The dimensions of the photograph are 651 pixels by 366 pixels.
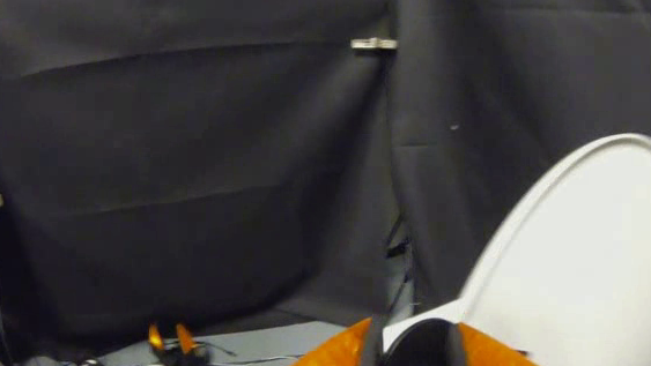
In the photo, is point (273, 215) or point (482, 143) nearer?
point (482, 143)

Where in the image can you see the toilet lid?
[594,267]

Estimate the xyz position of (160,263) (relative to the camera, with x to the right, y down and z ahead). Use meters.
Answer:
(-0.493, 0.263, 1.011)

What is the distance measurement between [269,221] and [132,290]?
512mm

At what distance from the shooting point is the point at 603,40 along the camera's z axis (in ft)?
1.614

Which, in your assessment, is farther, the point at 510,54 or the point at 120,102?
the point at 120,102

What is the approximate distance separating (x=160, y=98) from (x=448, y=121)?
0.752 m

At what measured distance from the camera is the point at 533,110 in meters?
0.701

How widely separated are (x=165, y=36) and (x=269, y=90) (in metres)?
0.321

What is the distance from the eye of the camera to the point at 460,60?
0.882 metres

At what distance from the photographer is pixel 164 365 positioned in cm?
106.3

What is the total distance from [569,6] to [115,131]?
1.068 metres

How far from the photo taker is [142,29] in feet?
2.590

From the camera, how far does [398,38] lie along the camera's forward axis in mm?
940

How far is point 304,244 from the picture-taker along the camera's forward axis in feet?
3.679

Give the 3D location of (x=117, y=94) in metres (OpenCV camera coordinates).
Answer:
(-0.538, -0.240, 0.826)

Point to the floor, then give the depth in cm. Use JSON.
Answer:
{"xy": [271, 342], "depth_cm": 122.4}

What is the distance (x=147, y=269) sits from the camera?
100.2 cm

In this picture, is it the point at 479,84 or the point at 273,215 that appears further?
the point at 273,215
